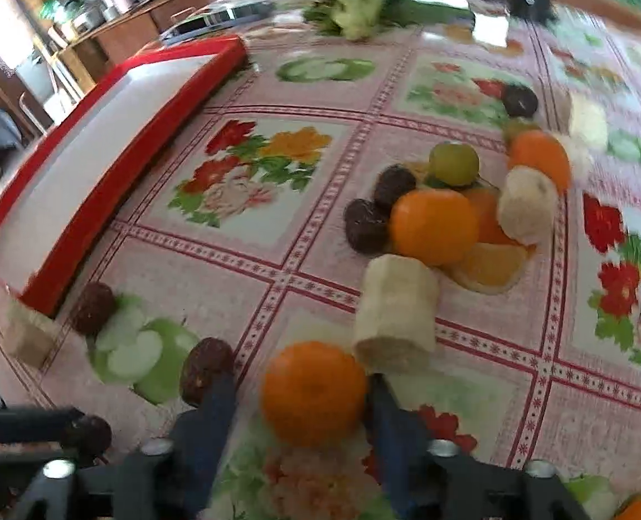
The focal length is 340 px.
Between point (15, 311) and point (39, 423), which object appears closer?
point (39, 423)

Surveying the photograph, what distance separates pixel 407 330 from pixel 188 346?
0.321 feet

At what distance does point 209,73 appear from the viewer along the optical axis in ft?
0.82

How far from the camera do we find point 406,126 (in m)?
0.20

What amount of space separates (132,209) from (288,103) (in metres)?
0.14

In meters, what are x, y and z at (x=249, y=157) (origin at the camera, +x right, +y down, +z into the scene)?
(-0.044, -0.065, 0.208)

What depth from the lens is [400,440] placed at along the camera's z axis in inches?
3.00

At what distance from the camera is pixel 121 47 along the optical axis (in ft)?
3.99

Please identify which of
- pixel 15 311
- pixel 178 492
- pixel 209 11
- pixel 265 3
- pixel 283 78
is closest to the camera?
pixel 178 492

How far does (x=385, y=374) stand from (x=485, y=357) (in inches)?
1.64

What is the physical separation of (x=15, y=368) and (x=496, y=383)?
0.28 meters

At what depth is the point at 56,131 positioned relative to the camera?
0.29 m

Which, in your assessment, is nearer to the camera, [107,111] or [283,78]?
[283,78]

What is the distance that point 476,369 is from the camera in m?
0.12

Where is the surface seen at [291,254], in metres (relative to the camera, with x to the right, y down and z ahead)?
(-0.014, -0.003, 0.162)

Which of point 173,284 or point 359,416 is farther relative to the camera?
point 173,284

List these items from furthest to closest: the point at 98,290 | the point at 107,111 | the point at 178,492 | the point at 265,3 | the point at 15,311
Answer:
the point at 265,3
the point at 107,111
the point at 15,311
the point at 98,290
the point at 178,492

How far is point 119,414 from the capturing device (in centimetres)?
13.1

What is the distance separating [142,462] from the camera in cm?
6.1

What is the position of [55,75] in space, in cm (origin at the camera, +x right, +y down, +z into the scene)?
(-160.6, -123.3, 143.3)

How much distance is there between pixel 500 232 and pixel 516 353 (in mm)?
59

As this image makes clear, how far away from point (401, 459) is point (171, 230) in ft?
0.57

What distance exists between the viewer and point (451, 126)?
193 millimetres
